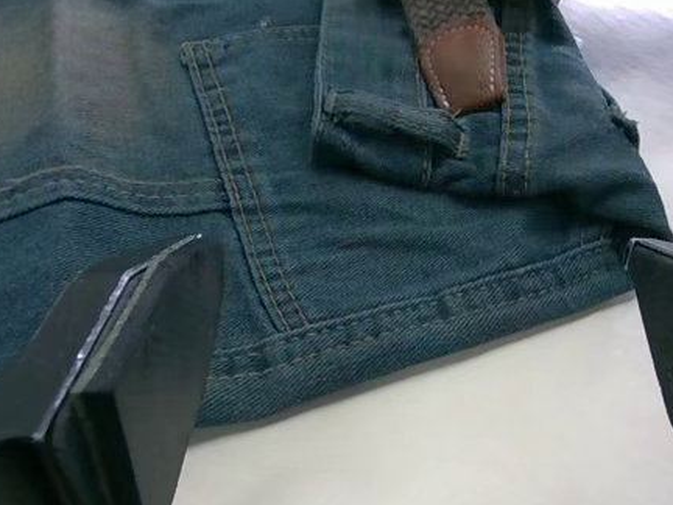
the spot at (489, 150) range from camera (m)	0.204
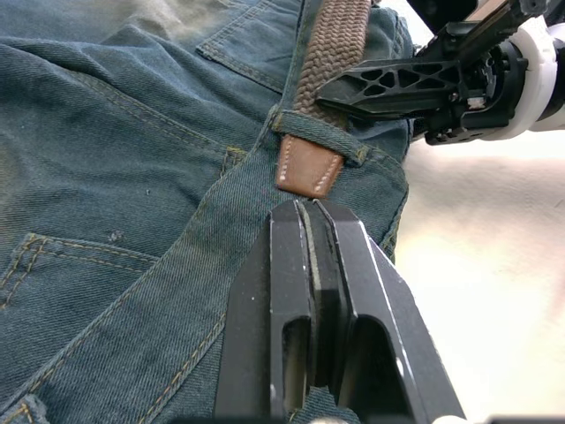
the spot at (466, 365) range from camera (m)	0.164
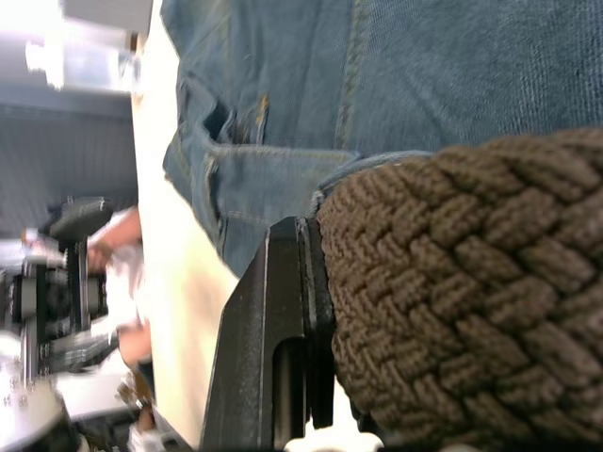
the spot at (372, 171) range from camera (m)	0.064
